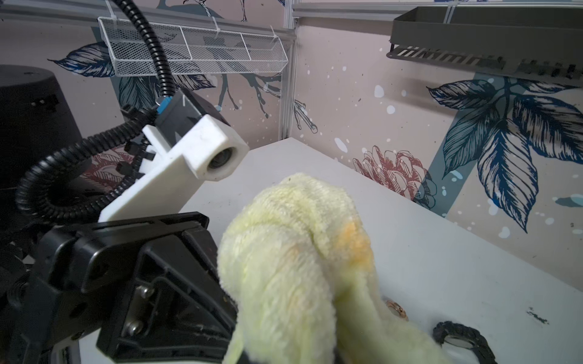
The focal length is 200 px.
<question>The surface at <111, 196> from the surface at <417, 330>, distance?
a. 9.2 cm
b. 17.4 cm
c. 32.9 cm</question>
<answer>b. 17.4 cm</answer>
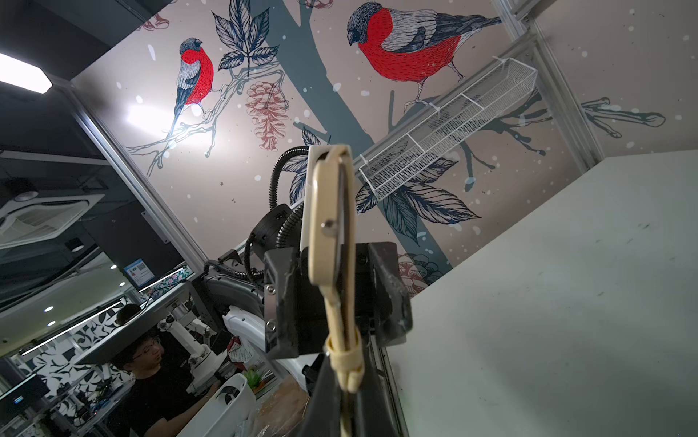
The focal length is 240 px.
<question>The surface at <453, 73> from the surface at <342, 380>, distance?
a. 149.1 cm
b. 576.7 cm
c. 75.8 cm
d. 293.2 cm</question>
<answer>c. 75.8 cm</answer>
